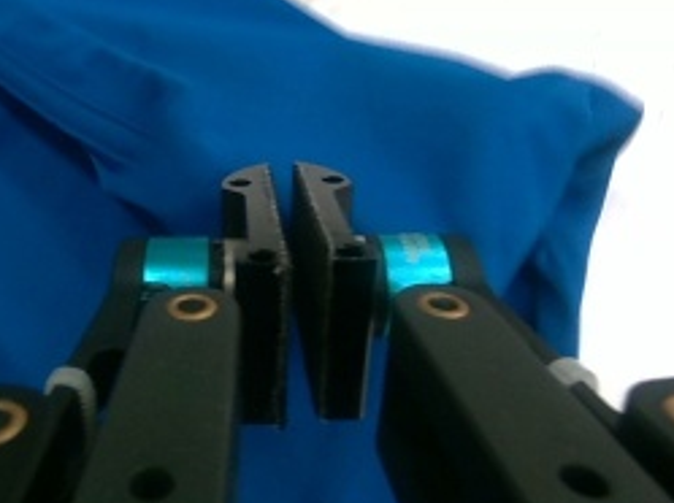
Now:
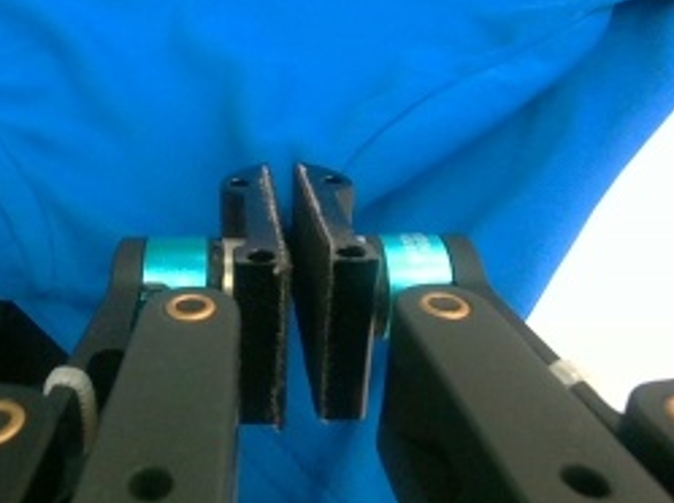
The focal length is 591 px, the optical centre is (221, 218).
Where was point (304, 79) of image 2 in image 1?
hidden
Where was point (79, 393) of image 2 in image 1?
on the gripper
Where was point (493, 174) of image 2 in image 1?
hidden
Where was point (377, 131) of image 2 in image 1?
hidden
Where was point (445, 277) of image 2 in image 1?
on the gripper
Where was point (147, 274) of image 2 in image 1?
on the gripper
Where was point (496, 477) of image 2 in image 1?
on the gripper
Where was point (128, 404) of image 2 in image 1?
on the gripper
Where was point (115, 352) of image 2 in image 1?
on the gripper
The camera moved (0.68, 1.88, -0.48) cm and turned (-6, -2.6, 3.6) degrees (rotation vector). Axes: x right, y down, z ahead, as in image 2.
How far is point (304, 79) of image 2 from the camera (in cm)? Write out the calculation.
In image 1: hidden, so can't triangulate
Depth: about 16.5 cm
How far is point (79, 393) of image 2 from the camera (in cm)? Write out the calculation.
In image 1: it moves with the camera, so can't triangulate
Depth: about 6.3 cm
